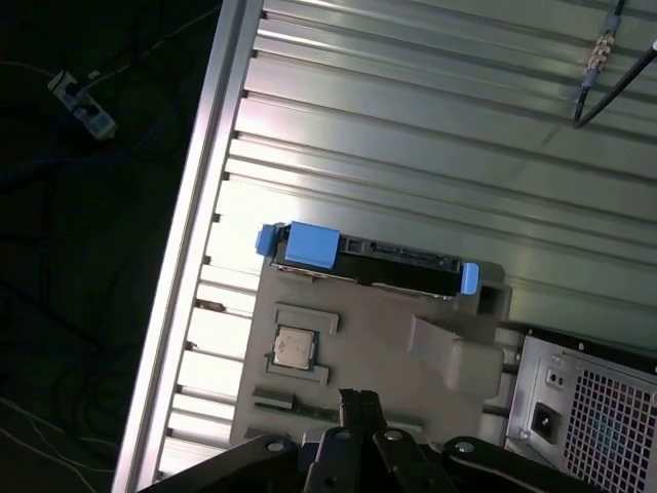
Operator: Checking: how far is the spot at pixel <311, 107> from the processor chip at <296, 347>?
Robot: 22.1 cm.
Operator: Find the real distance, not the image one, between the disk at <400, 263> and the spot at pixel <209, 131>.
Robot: 24.6 cm.
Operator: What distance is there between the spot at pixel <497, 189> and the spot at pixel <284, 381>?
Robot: 26.4 cm.
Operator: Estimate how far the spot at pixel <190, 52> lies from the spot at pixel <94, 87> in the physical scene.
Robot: 30.0 cm.
